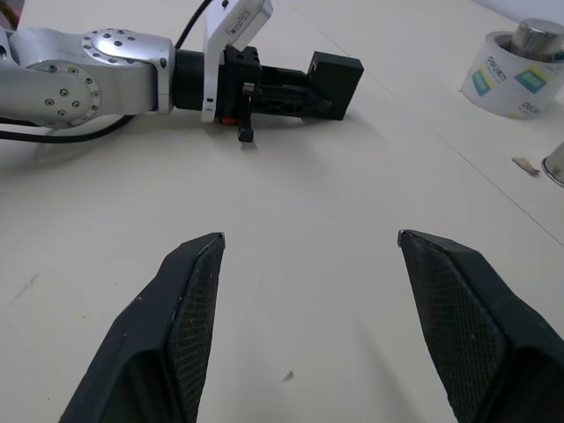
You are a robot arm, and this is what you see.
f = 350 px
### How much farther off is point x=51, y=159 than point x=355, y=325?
Estimated 6.9 cm.

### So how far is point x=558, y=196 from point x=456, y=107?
Close to 14.5 cm.

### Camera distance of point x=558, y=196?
Somewhere near 30.3 cm.

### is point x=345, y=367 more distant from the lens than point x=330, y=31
no

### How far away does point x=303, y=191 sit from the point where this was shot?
That's 27.0 cm.

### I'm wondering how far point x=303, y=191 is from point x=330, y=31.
Best guess: 35.5 cm.

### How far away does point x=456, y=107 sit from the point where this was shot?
Roughly 39.2 cm.

